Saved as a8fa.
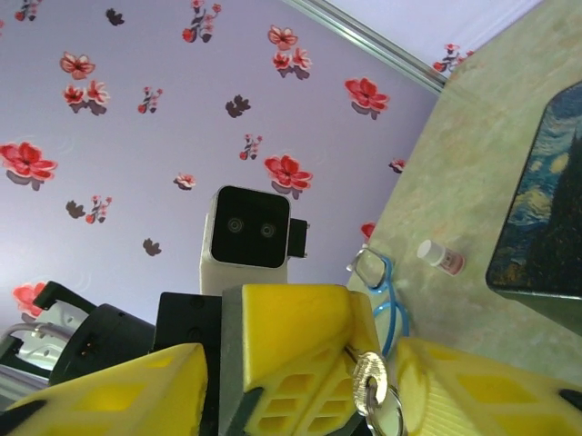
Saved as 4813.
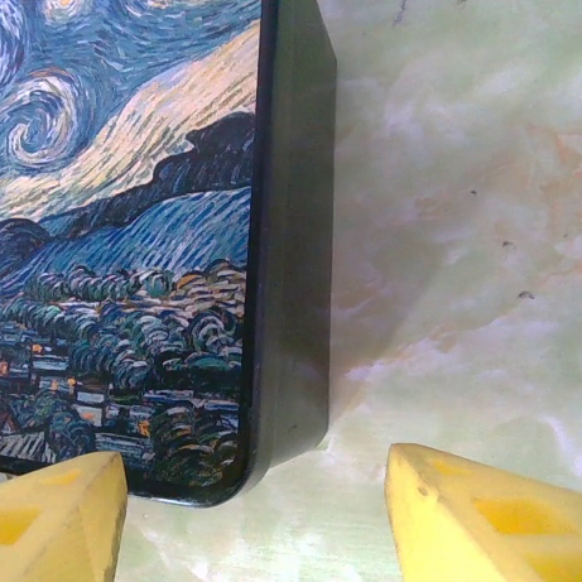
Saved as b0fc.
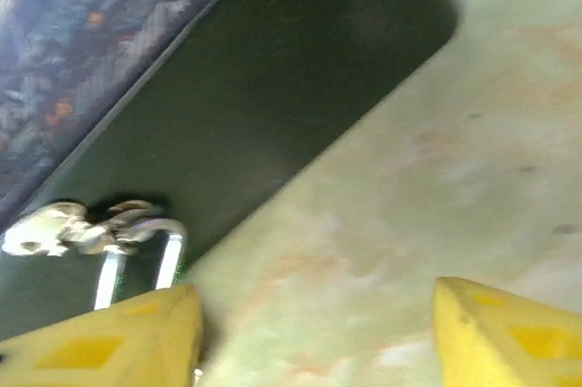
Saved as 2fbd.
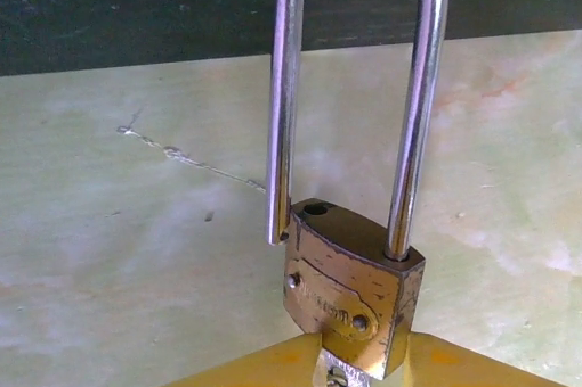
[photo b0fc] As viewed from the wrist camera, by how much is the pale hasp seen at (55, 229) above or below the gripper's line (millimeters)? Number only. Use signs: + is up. 4
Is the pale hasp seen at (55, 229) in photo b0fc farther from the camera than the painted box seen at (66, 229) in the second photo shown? Nope.
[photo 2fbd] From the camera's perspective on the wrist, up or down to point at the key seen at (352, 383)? down
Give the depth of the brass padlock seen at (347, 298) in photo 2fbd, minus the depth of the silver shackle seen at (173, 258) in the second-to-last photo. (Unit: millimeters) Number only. -61
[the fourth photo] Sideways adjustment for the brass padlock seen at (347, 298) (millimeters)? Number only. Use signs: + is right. -3
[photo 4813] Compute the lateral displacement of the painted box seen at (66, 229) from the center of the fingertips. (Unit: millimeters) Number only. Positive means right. -53
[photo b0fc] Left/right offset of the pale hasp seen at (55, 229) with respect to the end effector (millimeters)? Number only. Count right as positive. -65
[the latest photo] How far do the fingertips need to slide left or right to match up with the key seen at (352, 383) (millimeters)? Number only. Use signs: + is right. -2
